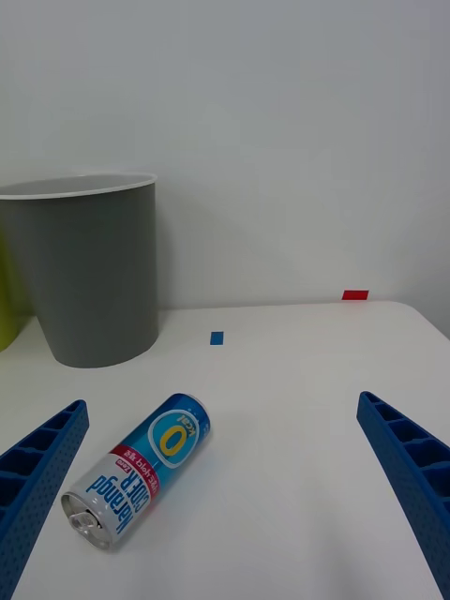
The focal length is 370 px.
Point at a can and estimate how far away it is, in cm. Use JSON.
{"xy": [141, 471], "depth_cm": 28.6}
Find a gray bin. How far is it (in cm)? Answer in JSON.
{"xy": [88, 271], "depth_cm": 42.6}
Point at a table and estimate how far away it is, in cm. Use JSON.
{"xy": [281, 526], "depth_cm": 28.8}
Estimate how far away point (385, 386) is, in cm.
43.6
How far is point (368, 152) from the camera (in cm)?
54.7
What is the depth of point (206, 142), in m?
0.54
